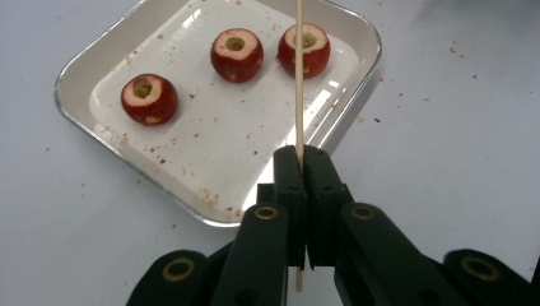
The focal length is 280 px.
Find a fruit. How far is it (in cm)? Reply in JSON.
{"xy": [236, 54], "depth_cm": 15.5}
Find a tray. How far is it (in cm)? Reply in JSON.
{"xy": [83, 77], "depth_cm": 16.6}
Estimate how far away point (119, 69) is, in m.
0.179
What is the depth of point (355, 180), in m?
0.147
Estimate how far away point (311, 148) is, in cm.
9.7
